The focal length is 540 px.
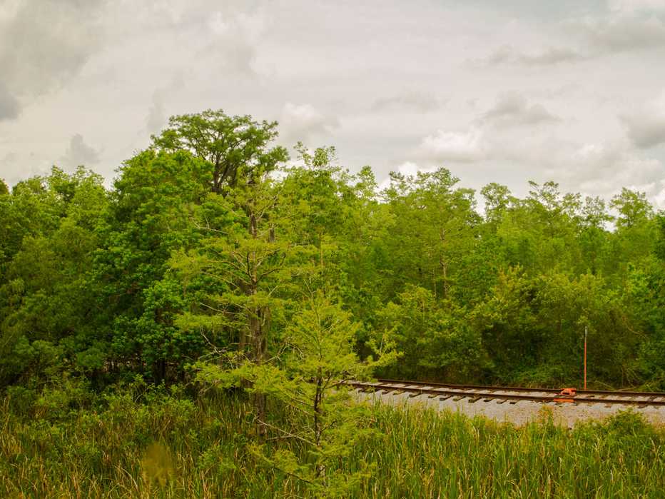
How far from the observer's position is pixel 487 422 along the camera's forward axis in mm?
12383

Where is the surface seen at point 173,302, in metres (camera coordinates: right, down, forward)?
(-5.39, 1.79, 18.25)

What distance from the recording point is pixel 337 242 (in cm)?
2742

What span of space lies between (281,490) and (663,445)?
25.4 feet

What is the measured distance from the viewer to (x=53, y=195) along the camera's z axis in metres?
35.9

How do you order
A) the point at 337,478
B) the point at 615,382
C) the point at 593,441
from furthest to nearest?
the point at 615,382, the point at 593,441, the point at 337,478

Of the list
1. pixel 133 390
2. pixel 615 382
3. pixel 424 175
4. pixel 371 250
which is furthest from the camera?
pixel 424 175

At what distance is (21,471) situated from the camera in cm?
1152

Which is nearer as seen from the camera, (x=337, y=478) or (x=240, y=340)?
(x=337, y=478)

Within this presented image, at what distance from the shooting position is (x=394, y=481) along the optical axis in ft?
30.5

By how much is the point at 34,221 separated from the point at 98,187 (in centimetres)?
1152

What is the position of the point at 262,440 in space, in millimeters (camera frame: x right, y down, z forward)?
(-1605, 4397, 12399)

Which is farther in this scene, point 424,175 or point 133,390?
point 424,175

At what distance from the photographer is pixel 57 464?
11782 mm

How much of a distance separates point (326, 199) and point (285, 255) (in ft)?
46.2

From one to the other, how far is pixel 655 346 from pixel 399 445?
49.1 feet

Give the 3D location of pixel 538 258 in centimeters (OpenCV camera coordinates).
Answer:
(1244, 52, 3247)

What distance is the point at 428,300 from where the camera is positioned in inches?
1004

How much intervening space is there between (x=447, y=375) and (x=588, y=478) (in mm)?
15190

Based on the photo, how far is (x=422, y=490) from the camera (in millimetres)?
9203

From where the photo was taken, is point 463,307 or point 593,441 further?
point 463,307

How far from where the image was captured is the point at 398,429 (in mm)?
12234

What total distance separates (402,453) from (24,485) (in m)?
7.77
